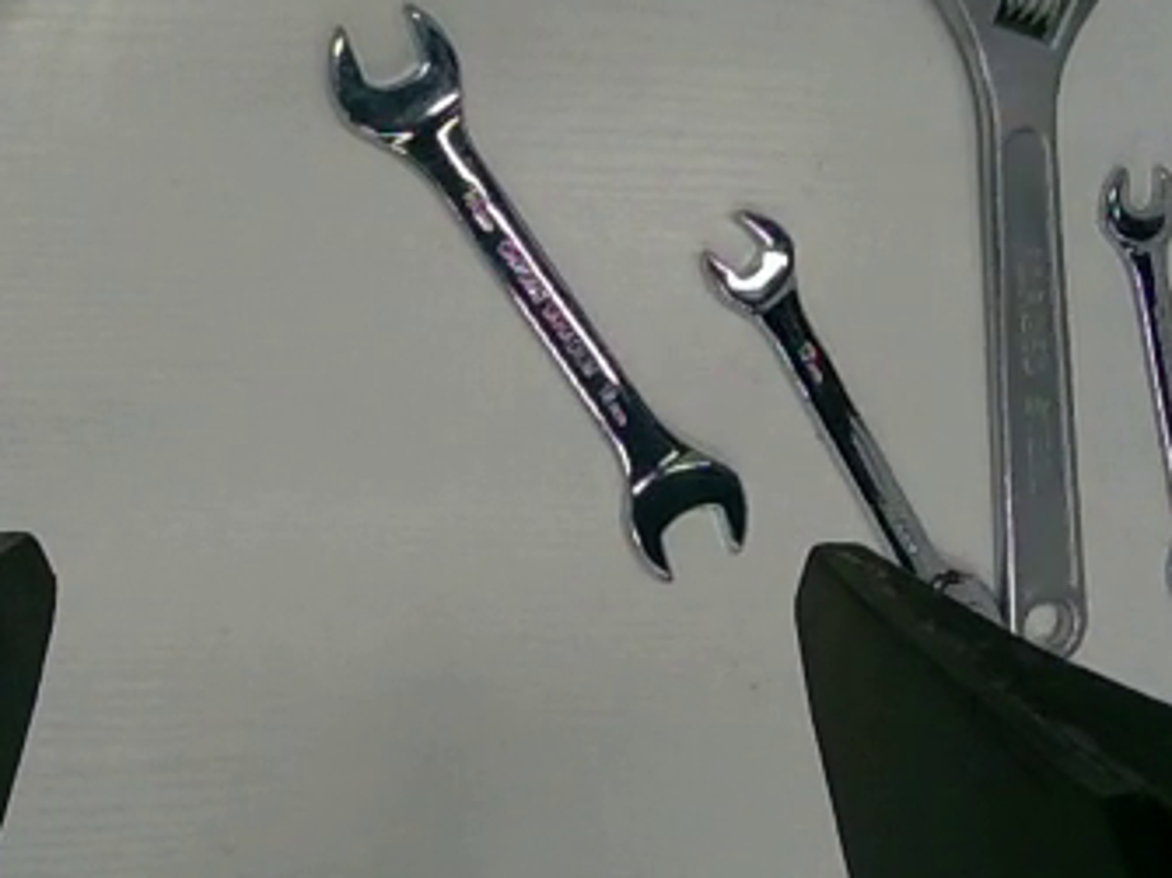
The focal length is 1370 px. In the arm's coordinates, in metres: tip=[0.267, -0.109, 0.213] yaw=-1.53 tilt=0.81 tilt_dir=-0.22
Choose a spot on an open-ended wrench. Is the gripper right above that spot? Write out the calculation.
Open-ended wrench: pixel (540, 295)
Spot straight below the gripper: (241, 391)
Error right in the picture ≈ 0.076 m
Error up in the picture ≈ 0.023 m
Picture right, in the arm's axes = (cos(yaw), sin(yaw)) = (cos(-1.53), sin(-1.53)) = (0.041, -0.999)
Picture up, in the arm's axes = (-sin(yaw), cos(yaw)) = (0.999, 0.041)
Move = error right × picture right + error up × picture up = 0.076 × (0.041, -0.999) + 0.023 × (0.999, 0.041) = (0.026, -0.075) m
Goal = tip + move = (0.267, -0.109) + (0.026, -0.075) = (0.293, -0.184) m
Distance to move = √(0.026² + (-0.075)²) = 0.079 m
Lined up (within 0.02 m)? 0.079 ≥ 0.02, so no
